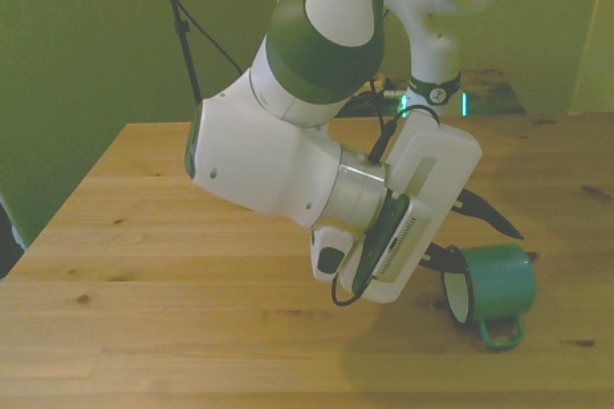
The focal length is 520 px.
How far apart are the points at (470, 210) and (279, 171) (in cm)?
19.9
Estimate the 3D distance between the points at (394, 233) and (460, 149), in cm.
10.5
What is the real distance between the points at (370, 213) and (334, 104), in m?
0.10
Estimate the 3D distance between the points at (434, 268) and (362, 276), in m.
0.08
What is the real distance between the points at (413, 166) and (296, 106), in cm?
12.0
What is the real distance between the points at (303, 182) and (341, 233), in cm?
6.3
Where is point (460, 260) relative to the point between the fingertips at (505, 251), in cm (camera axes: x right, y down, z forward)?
-5.1, 0.8, -1.0
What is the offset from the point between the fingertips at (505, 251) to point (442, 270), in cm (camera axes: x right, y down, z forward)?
-7.1, 1.7, -1.5
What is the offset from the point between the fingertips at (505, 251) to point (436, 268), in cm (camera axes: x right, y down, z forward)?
-7.7, 1.5, -1.7
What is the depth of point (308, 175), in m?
0.45
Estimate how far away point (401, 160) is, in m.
0.47
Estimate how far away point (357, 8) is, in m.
0.43
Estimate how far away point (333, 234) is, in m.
0.47
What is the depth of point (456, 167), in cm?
48.5
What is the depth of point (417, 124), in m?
0.48
